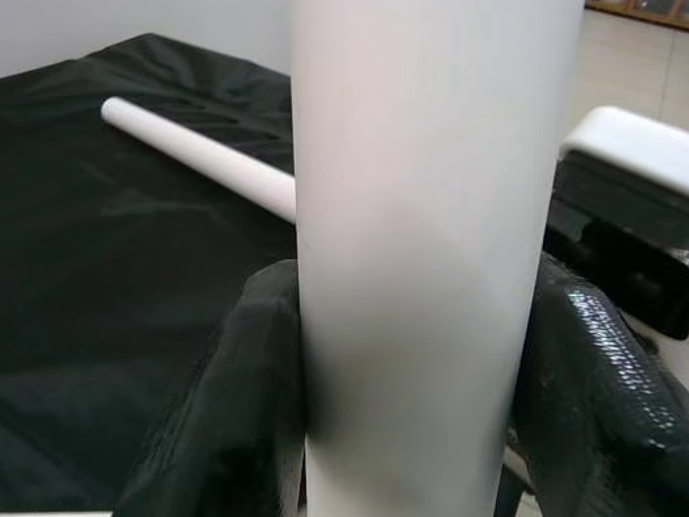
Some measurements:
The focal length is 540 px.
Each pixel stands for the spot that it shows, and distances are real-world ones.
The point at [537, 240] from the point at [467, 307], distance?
1.3cm
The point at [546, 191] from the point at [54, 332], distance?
36.0cm
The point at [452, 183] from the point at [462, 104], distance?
0.9cm
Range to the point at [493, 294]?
6.7cm
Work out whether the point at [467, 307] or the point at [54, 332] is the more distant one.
the point at [54, 332]
